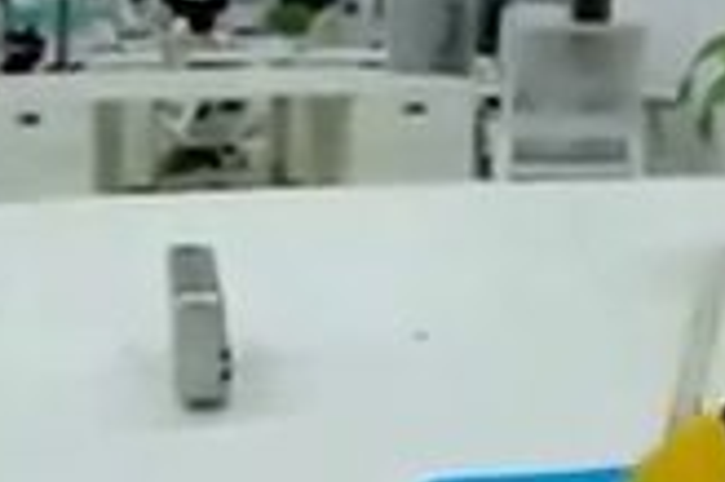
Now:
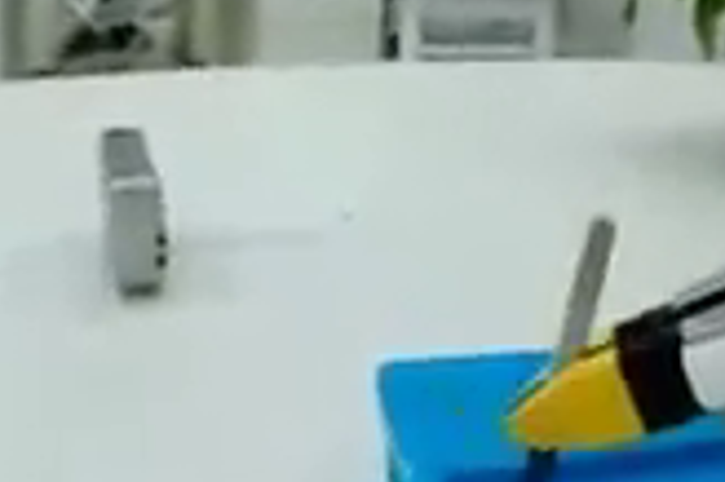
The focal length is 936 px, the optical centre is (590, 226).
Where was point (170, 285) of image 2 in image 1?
[234, 399]
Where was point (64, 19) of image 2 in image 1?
[160, 137]
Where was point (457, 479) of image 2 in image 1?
out of view
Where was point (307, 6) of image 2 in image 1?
[400, 127]
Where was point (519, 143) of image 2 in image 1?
[598, 262]
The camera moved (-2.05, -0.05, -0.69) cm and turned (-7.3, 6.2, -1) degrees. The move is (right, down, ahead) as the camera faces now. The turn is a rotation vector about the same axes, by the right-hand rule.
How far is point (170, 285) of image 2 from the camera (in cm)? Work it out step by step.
In image 1: (234, 399)
Lens distortion: too large to triangulate
Depth ≈ 50.0 cm
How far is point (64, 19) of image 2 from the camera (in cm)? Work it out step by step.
In image 1: (160, 137)
Lens distortion: too large to triangulate
Depth ≈ 388.2 cm
